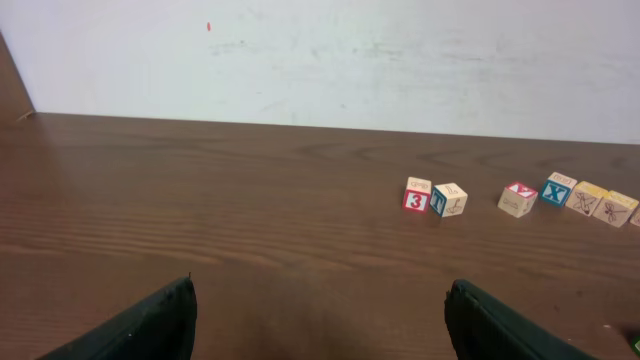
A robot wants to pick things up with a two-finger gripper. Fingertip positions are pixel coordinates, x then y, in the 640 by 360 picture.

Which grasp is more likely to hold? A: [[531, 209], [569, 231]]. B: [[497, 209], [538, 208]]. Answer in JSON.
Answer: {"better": "B", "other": "finger_hits_object"}

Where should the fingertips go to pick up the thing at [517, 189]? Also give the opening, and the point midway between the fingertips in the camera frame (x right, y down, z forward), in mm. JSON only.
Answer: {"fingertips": [[497, 197], [531, 215]], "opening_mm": 47, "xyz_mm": [245, 33, 413]}

